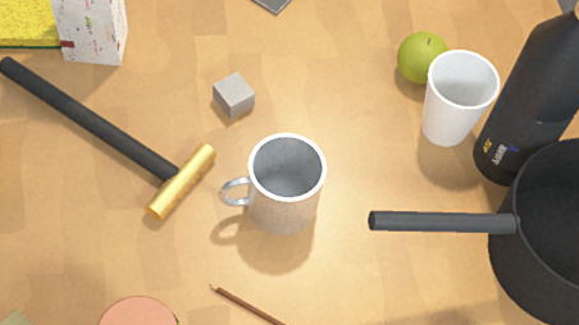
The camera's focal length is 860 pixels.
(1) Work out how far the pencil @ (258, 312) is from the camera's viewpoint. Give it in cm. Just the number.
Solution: 99.5
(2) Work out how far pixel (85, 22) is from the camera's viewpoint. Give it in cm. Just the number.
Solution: 108.3
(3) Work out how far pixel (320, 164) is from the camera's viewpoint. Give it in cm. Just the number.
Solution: 101.3
